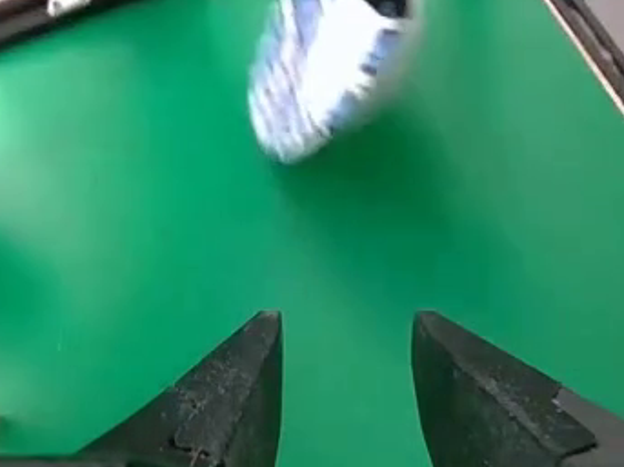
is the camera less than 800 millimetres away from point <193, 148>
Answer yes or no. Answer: Yes.
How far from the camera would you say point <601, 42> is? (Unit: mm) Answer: 442 millimetres.
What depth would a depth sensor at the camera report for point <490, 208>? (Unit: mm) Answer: 390 millimetres.
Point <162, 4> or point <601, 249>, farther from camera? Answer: Point <162, 4>.
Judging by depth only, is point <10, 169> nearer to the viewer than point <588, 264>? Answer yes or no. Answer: No.
